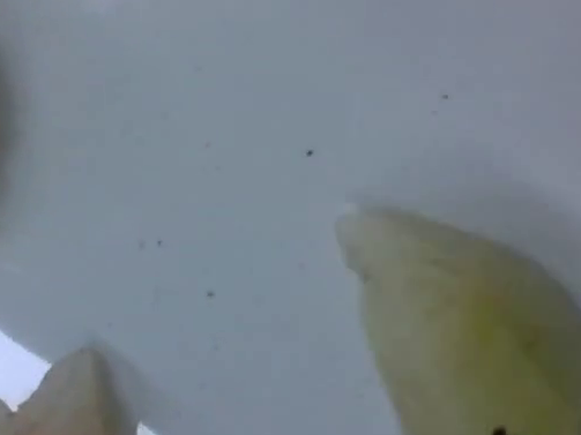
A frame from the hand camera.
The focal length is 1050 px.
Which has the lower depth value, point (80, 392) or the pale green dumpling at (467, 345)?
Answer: the pale green dumpling at (467, 345)
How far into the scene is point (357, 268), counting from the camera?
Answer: about 17.1 cm
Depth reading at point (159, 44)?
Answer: about 16.8 cm
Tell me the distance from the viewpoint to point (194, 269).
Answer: about 17.8 cm
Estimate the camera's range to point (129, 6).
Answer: about 16.8 cm
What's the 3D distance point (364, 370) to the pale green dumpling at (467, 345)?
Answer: about 2.2 cm
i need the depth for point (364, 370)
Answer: about 17.6 cm
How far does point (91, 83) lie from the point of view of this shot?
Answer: about 17.3 cm
